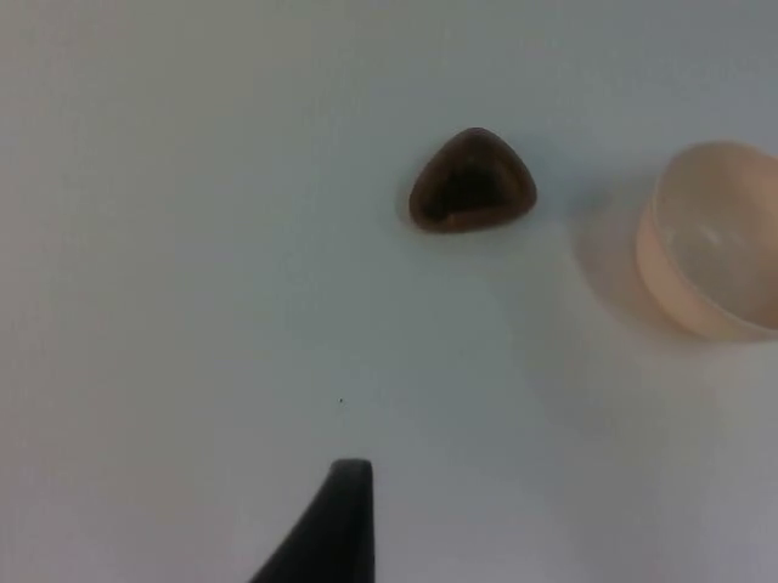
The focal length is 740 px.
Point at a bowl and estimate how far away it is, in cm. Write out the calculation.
Location: (709, 221)
Edges: (707, 142), (707, 337)
Size in pixels = 337 − 142 = 195 px
True size ≈ 13.2 cm
Distance from the camera = focal length × true size ÷ size in pixels = 740 × 13.2 ÷ 195 = 50.1 cm
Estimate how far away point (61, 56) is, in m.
0.526
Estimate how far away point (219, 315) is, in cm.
46.0
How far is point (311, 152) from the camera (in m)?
0.532
